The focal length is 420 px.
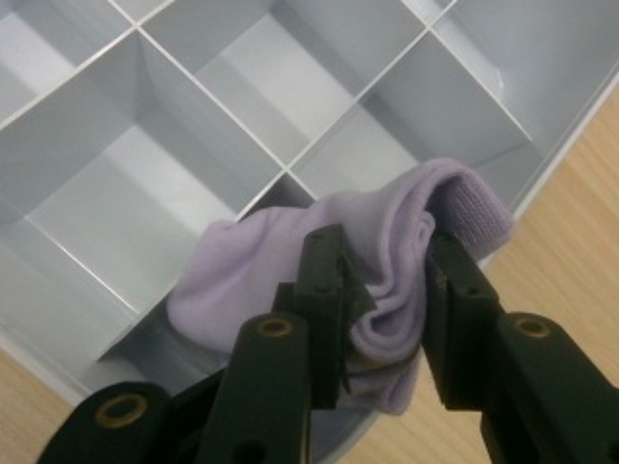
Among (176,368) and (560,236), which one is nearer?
(176,368)

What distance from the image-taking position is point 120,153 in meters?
0.174

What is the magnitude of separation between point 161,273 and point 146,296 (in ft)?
0.035

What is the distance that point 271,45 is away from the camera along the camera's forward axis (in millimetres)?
194

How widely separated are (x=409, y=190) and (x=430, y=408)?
0.482 feet

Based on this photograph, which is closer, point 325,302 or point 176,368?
point 325,302

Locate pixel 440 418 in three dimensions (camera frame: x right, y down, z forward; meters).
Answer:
(0.062, 0.088, 0.194)

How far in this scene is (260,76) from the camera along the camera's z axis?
191 millimetres

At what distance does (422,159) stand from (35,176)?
0.523 ft

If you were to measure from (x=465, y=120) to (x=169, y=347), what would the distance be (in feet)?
0.492

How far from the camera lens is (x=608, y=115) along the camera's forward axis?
243 millimetres

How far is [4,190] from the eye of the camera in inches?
5.54

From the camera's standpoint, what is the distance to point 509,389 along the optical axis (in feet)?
0.194

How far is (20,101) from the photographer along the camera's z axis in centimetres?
16.9

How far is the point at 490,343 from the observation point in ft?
0.223

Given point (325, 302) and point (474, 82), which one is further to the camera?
point (474, 82)

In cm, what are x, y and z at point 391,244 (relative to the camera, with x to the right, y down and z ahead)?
(1.7, 0.3, 8.4)

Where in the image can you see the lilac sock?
(248, 261)
